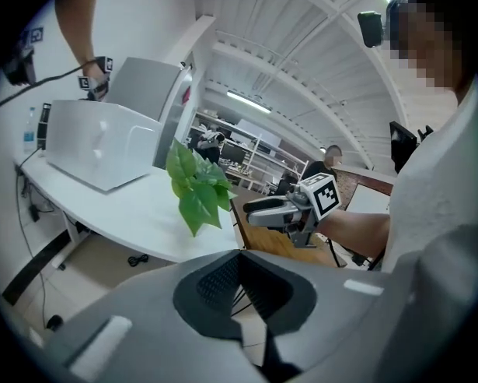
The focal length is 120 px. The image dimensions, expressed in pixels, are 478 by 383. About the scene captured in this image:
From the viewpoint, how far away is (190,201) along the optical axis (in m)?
0.178

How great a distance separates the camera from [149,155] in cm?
43.8

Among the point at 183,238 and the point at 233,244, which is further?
the point at 233,244

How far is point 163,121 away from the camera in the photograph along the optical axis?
674mm

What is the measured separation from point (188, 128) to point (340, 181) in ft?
18.502

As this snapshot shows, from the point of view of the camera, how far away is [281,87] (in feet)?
6.744

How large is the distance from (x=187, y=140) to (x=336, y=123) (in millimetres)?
3602

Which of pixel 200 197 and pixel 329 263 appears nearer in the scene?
pixel 200 197

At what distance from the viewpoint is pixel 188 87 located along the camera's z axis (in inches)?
31.72

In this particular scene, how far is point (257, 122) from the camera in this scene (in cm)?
350.2

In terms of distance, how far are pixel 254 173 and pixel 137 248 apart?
4.853 meters

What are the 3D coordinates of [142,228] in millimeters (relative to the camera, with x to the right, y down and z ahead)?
(-220, 84, 220)

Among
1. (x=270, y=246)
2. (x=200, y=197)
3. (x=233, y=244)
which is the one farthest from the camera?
(x=270, y=246)

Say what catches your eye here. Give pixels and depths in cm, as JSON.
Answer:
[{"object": "leaves", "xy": [196, 189], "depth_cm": 18.5}]

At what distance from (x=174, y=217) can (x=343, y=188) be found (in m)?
5.364

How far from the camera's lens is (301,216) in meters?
0.218

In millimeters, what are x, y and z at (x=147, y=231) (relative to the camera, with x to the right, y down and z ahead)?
(-206, 90, 219)

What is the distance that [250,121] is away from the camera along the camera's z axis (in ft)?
12.170
